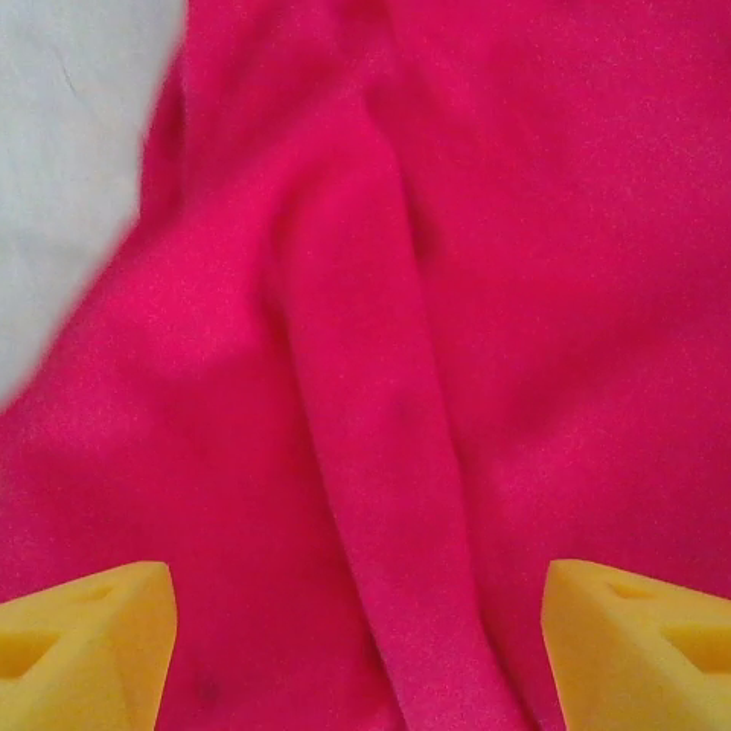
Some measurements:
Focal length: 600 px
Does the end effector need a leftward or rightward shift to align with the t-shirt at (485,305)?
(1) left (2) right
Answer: 2
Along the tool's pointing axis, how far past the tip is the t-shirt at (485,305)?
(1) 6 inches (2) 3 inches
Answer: 1
